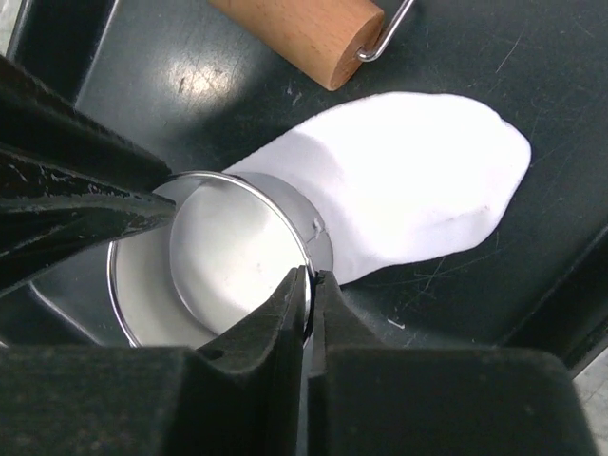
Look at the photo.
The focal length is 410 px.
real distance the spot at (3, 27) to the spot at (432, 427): 25.0cm
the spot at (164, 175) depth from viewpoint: 15.6cm
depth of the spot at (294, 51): 13.4cm
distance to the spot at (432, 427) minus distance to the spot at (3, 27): -16.9cm
